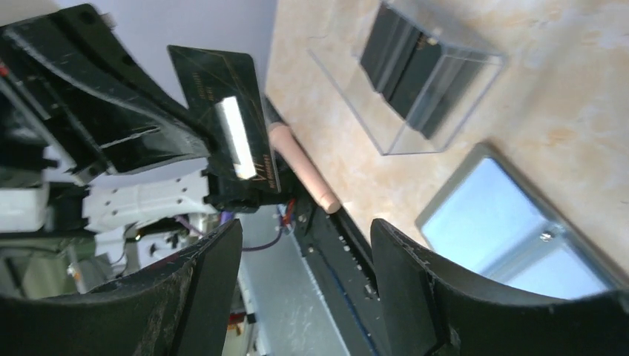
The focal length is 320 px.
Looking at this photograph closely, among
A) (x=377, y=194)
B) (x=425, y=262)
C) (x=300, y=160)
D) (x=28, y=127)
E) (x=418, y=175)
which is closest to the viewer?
(x=425, y=262)

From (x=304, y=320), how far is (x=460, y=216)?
40.4cm

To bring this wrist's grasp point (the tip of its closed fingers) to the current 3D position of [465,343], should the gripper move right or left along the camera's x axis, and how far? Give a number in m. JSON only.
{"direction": "right", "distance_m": 0.032}

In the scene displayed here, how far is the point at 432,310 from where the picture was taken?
7.6 cm

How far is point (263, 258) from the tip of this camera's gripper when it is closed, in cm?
65.3

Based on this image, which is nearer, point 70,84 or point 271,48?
point 70,84

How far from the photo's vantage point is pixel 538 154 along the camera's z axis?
212 mm

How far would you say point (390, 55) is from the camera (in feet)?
1.039

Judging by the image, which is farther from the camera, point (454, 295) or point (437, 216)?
point (437, 216)

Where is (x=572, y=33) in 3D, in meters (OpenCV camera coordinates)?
(0.155, -0.089, 0.191)

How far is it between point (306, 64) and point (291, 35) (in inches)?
3.54

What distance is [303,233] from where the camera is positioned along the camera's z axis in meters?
0.553

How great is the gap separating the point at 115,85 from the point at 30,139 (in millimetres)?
126

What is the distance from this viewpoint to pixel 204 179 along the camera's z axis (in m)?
0.515

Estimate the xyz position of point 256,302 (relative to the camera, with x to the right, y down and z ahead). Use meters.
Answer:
(-0.153, 0.320, 0.838)

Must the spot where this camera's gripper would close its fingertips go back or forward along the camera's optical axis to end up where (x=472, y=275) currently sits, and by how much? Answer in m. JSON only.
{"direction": "back", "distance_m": 0.065}

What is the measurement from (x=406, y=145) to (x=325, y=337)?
1.106 ft

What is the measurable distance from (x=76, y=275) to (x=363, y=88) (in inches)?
30.61

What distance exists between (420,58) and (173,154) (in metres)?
0.219

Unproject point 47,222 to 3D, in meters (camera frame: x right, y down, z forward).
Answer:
(-0.406, 0.065, 0.482)

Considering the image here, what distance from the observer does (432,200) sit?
0.297 metres

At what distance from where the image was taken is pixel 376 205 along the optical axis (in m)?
0.376

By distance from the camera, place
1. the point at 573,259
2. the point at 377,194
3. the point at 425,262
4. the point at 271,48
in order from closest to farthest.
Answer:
1. the point at 425,262
2. the point at 573,259
3. the point at 377,194
4. the point at 271,48

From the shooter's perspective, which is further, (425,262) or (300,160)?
(300,160)

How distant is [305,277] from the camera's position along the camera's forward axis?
55.7cm

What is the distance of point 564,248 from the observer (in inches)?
7.58

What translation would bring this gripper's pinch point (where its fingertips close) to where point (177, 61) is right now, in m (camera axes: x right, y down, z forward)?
(-0.066, -0.081, 0.013)
